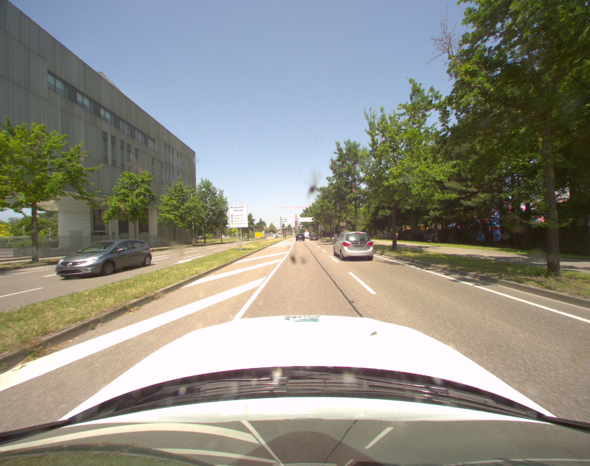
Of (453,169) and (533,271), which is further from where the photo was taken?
(453,169)

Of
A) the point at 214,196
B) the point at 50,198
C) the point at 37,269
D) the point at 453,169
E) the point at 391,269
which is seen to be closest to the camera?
the point at 391,269

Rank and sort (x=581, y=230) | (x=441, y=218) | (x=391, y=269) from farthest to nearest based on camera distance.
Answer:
(x=441, y=218) > (x=581, y=230) > (x=391, y=269)

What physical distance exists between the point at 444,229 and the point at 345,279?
1118 inches

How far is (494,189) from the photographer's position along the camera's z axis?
62.3 feet

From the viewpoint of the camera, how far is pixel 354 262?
1081cm

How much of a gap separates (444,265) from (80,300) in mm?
10868

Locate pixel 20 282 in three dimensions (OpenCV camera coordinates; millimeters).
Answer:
(-10606, 1927, 8415)

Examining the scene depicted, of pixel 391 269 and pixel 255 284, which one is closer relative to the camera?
pixel 255 284

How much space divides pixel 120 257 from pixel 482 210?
28190mm

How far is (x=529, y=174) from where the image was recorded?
1457 centimetres

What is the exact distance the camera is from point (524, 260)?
9179 mm

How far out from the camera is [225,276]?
7.77 metres

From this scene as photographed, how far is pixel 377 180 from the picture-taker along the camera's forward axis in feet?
55.3

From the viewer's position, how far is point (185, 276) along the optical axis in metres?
7.18

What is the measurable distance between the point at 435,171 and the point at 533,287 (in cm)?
849

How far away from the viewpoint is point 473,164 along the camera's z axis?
8.63 meters

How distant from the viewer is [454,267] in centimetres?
811

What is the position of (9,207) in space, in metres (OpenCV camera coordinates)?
(-21.13, -1.74, 16.13)

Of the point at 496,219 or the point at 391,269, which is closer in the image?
the point at 391,269

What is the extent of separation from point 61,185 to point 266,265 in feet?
59.0

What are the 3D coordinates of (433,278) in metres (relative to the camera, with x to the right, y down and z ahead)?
(4.22, 1.45, 6.94)

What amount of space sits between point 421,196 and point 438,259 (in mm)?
5778
